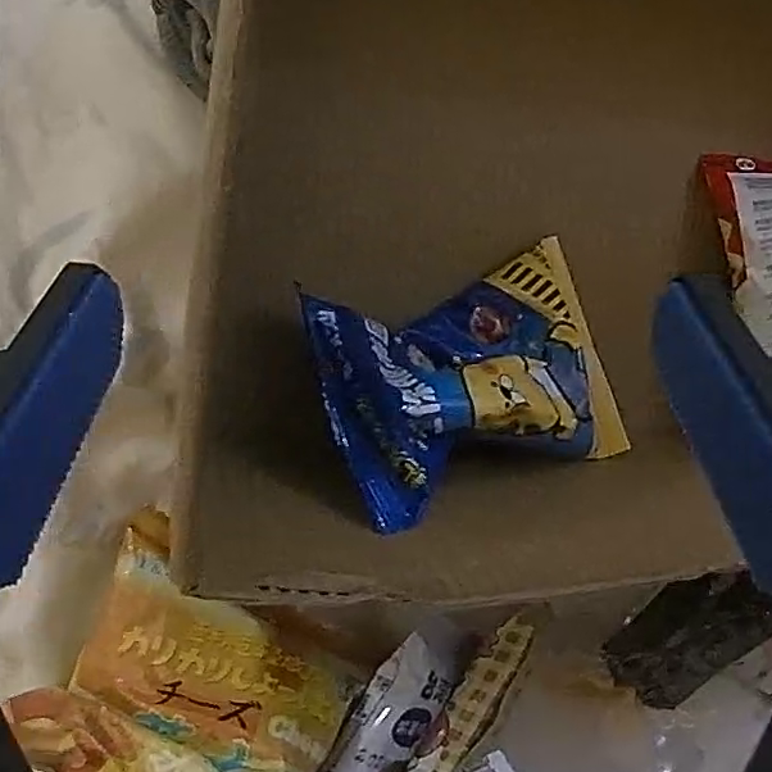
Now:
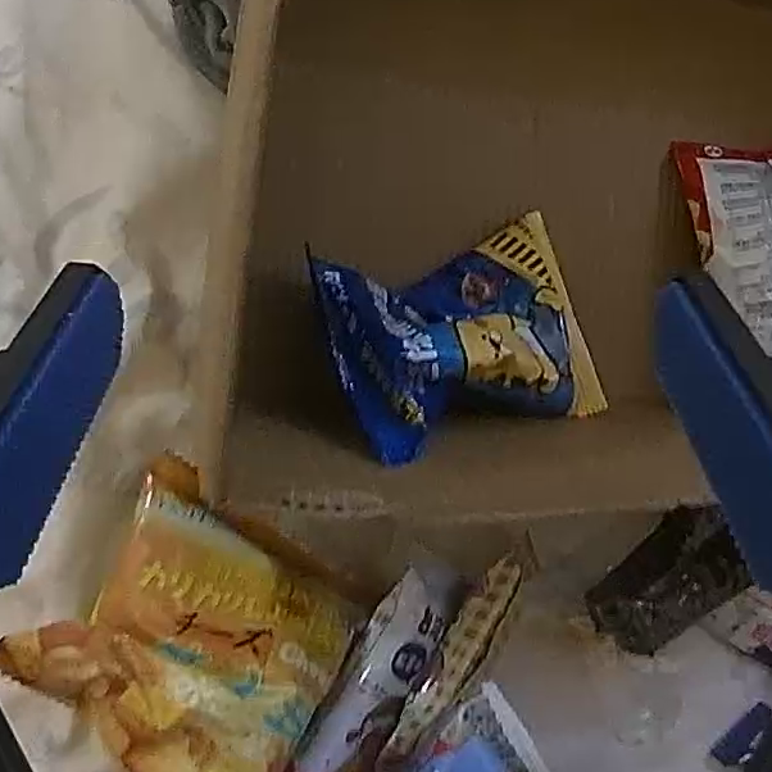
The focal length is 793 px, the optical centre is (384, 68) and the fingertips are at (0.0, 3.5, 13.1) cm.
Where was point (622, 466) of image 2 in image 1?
[641, 523]
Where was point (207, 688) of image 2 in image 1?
[189, 765]
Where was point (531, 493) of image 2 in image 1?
[544, 565]
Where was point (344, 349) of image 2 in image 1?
[337, 401]
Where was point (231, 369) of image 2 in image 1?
[210, 426]
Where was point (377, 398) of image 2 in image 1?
[373, 456]
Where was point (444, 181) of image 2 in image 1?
[448, 203]
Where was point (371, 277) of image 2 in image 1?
[369, 316]
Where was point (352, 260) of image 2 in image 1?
[347, 298]
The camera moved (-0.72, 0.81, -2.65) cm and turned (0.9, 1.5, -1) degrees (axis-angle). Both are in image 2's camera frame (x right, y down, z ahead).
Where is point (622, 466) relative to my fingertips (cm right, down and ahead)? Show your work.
Match in image 1: (641, 523)
Lens distortion: too large to triangulate
Depth: about 20.3 cm
Right of the camera: about 6.9 cm
Down from the camera: about 11.6 cm
Offset = (right, down, depth) - fingertips = (6.9, 11.6, 20.3) - (0.0, 3.5, 13.1) = (6.9, 8.1, 7.2) cm
Is that point where the fingertips would close? no
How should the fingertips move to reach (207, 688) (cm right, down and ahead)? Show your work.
Match in image 1: (189, 765)
Lens distortion: too large to triangulate
Depth: about 14.9 cm
Right of the camera: about -4.4 cm
Down from the camera: about 15.5 cm
Offset = (right, down, depth) - fingertips = (-4.4, 15.5, 14.9) - (0.0, 3.5, 13.1) = (-4.4, 12.0, 1.8) cm
Is that point where the fingertips would close? no
